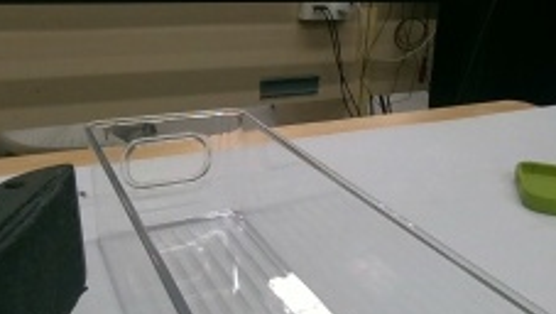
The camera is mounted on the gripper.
I'd like the distance from the camera to the tray located at [326, 310]. Measure in metres.
=> It's roughly 0.28 metres from the lens.
I'd like the distance from the camera to pixel [459, 99]. Measure in metres.
=> It's roughly 1.62 metres from the lens.
I'd like the distance from the camera to pixel [189, 214]. Measure in metres.
=> It's roughly 0.36 metres from the lens.
I'd like the distance from the camera to pixel [285, 109]. Measure in metres.
=> It's roughly 1.80 metres from the lens.
I'd like the distance from the camera to pixel [535, 84]. Measure in metres.
=> It's roughly 1.66 metres from the lens.
I'd like the distance from the camera to pixel [410, 91]. Measure in metres.
=> It's roughly 1.95 metres from the lens.
